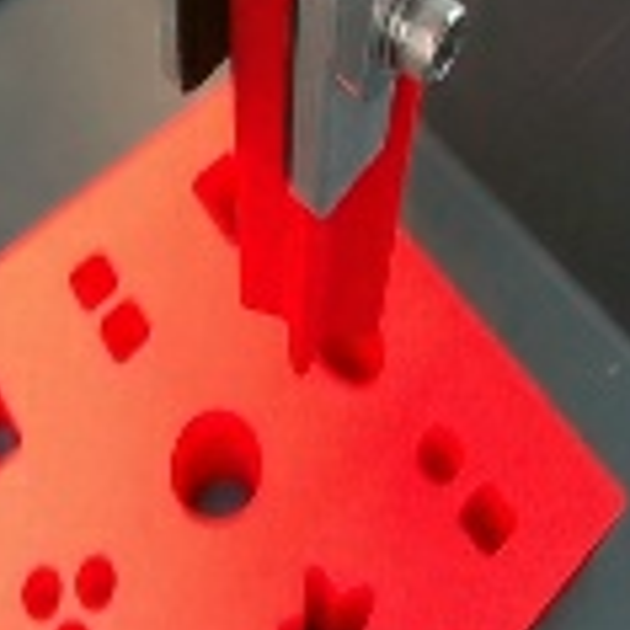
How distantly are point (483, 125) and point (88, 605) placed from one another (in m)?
0.266

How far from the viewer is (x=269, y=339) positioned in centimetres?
34.9

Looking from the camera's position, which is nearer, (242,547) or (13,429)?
(242,547)

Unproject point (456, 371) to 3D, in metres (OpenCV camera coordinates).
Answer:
(0.057, 0.017, 0.349)

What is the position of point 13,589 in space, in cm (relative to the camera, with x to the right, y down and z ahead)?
(-11.1, 7.6, 30.0)

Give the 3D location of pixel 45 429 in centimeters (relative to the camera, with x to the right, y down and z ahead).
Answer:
(-10.8, 3.5, 32.6)

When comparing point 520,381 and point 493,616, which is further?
point 520,381

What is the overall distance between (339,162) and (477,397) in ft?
0.720

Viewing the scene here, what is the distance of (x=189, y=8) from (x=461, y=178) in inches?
12.87

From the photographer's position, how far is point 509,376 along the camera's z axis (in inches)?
13.77

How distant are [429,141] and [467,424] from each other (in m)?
0.161

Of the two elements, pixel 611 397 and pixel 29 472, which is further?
pixel 611 397

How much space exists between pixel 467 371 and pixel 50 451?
170 mm

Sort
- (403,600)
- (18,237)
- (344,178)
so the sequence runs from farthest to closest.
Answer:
(18,237) > (403,600) > (344,178)

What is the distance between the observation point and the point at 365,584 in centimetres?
31.1

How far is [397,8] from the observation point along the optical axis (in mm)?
118

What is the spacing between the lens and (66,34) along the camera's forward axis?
1.581 ft

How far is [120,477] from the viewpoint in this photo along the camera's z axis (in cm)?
32.0

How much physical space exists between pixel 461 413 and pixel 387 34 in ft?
0.768

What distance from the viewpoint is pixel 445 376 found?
1.141 ft

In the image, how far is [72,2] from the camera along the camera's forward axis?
1.619ft

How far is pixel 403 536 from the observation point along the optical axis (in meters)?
0.319

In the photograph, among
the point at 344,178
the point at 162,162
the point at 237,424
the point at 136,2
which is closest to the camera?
the point at 344,178
